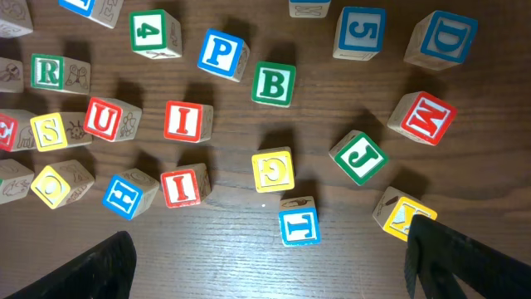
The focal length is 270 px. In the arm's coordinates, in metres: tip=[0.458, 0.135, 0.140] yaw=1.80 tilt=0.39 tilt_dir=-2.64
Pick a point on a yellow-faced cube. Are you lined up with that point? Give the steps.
Yellow-faced cube: pixel (271, 160)
Spot straight below the gripper: (280, 184)
Error right in the picture ≈ -0.007 m
Error up in the picture ≈ 0.019 m
Picture right, in the arm's axes = (cos(yaw), sin(yaw)) = (cos(1.80), sin(1.80)) = (-0.227, 0.974)
Picture up, in the arm's axes = (-sin(yaw), cos(yaw)) = (-0.974, -0.227)
Move = error right × picture right + error up × picture up = -0.007 × (-0.227, 0.974) + 0.019 × (-0.974, -0.227) = (-0.017, -0.011) m
Target = tip + move = (0.458, 0.135) + (-0.017, -0.011) = (0.441, 0.124) m
Distance to move = √((-0.017)² + (-0.011)²) = 0.02025 m
Lined up (within 0.02 m)? 0.02025 ≥ 0.02, so no
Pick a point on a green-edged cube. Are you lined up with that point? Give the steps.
Green-edged cube: pixel (274, 84)
Spot straight below the gripper: (280, 184)
Error right in the picture ≈ -0.005 m
Error up in the picture ≈ 0.077 m
Picture right, in the arm's axes = (cos(yaw), sin(yaw)) = (cos(1.80), sin(1.80)) = (-0.227, 0.974)
Picture up, in the arm's axes = (-sin(yaw), cos(yaw)) = (-0.974, -0.227)
Move = error right × picture right + error up × picture up = -0.005 × (-0.227, 0.974) + 0.077 × (-0.974, -0.227) = (-0.074, -0.022) m
Target = tip + move = (0.458, 0.135) + (-0.074, -0.022) = (0.384, 0.113) m
Distance to move = √((-0.074)² + (-0.022)²) = 0.077 m
Lined up (within 0.02 m)? 0.077 ≥ 0.02, so no
